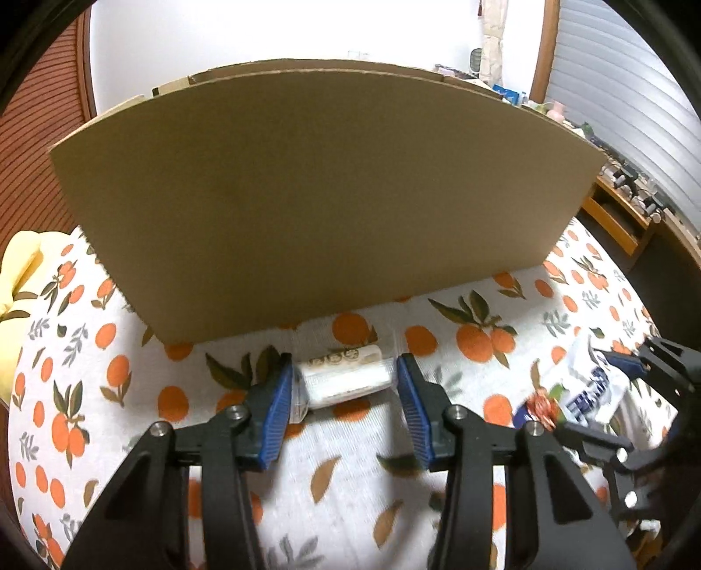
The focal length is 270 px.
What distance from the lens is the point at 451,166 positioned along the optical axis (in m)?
0.091

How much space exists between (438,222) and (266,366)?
0.357ft

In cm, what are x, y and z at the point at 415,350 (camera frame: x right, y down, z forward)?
(3.6, 3.2, 14.1)

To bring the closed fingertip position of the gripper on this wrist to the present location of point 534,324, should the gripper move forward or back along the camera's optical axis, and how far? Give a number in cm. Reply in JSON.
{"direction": "forward", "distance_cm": 2.8}

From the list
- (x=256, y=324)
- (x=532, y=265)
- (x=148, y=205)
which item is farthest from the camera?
(x=532, y=265)

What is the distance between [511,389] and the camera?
0.417 ft

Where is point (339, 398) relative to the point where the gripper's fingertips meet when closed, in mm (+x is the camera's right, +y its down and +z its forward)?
(-4, 11, -21)

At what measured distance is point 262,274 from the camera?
108 millimetres

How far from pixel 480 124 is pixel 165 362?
0.187 meters

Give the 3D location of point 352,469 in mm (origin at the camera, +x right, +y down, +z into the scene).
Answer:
(2, 78, 100)

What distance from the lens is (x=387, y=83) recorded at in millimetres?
59

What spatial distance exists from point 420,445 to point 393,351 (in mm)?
69

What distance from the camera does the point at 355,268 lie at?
0.408 ft

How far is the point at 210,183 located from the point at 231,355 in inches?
3.64

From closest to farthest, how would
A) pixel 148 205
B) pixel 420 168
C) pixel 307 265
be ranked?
pixel 148 205, pixel 420 168, pixel 307 265

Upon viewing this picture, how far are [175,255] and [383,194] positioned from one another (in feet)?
0.263

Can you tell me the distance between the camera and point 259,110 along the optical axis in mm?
56

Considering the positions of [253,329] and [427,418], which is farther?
[253,329]

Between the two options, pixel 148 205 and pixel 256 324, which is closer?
pixel 148 205

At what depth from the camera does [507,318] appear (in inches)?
6.29

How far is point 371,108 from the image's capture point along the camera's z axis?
0.065 meters

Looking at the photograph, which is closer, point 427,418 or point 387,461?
point 427,418

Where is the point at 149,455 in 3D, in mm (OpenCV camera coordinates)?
(-53, 44, 47)

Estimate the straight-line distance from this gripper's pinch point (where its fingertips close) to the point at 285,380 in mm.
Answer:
43

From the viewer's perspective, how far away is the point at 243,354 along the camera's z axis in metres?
0.131

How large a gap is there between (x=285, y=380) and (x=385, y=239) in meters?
0.071

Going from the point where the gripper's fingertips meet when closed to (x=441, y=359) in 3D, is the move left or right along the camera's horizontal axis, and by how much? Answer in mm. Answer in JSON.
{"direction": "right", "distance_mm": 51}
